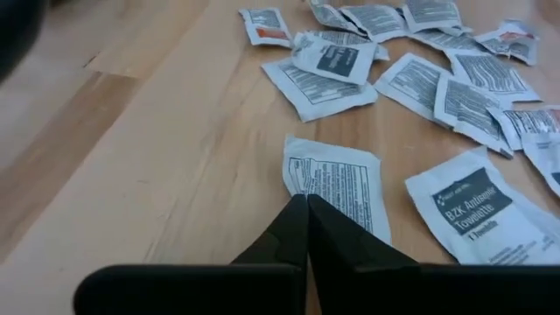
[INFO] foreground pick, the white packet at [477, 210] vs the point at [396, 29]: The white packet at [477, 210].
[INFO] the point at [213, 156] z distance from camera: 13.0 cm.
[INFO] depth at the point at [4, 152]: 12.0 cm.
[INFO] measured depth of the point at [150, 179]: 11.9 cm.
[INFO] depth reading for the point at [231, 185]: 12.1 cm.
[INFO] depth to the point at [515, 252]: 11.4 cm.
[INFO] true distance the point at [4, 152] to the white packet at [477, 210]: 20.5 cm.
